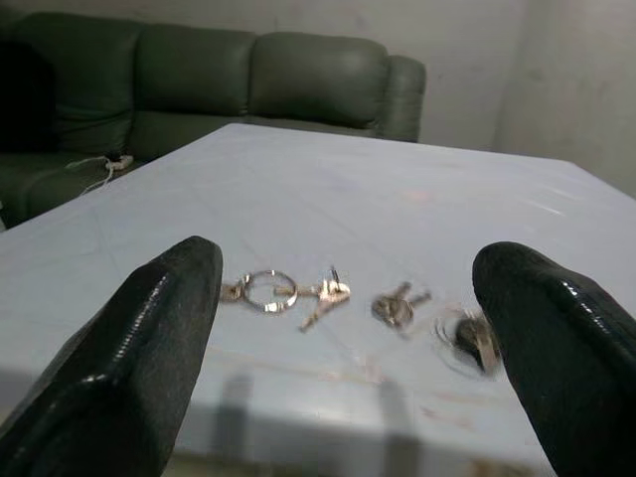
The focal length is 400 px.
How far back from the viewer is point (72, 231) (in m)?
0.34

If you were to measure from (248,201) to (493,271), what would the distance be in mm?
386

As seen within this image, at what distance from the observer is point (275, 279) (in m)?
0.30

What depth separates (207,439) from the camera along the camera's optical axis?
0.20m

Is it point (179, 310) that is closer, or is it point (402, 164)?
point (179, 310)

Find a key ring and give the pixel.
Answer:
(269, 290)

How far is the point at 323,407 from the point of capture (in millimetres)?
203

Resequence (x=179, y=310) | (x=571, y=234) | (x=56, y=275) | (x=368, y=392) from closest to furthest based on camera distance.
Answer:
(x=179, y=310) → (x=368, y=392) → (x=56, y=275) → (x=571, y=234)

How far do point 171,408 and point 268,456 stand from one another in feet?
0.48

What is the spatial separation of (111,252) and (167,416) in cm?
28.4

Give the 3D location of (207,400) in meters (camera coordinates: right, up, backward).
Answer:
(-0.055, -0.084, -0.198)

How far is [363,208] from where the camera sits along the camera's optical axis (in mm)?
477

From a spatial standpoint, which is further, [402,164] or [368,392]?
[402,164]

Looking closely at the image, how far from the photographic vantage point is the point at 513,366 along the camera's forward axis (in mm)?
85

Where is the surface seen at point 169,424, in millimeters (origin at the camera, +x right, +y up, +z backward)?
(-26, -33, -69)

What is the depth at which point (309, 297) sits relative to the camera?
290mm

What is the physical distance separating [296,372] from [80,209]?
289mm

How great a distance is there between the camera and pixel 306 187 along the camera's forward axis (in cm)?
52.8
